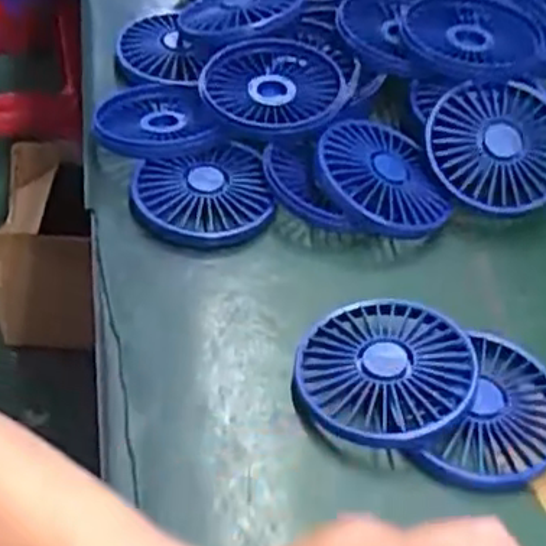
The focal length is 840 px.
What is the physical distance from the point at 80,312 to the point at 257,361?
84.6cm

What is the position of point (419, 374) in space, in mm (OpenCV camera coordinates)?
(72, 51, 418)

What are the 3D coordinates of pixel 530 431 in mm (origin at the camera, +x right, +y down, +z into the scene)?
(124, 77, 411)

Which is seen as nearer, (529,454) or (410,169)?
(529,454)

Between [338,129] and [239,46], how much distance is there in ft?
0.297

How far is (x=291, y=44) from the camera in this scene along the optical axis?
550 mm

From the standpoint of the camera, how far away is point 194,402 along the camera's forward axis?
415mm

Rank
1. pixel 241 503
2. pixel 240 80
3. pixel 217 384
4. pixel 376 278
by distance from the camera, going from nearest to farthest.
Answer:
1. pixel 241 503
2. pixel 217 384
3. pixel 376 278
4. pixel 240 80

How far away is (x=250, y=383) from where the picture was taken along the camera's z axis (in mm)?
423

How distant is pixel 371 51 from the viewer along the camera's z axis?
55.7 cm

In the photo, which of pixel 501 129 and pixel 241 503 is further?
pixel 501 129

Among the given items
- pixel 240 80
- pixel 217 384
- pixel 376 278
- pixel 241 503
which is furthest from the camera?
pixel 240 80

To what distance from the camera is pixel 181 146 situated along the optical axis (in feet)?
1.656

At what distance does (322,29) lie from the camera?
0.586 meters

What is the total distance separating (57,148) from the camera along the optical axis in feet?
3.973

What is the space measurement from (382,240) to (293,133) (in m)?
0.085

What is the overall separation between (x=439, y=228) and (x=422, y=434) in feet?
0.513

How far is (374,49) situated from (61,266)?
2.300 feet

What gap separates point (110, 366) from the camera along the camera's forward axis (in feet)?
1.382

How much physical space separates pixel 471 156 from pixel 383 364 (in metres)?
0.171

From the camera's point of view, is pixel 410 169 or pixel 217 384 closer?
pixel 217 384

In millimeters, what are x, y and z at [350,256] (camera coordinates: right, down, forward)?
(45, -9, 498)

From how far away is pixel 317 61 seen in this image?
55.1 centimetres
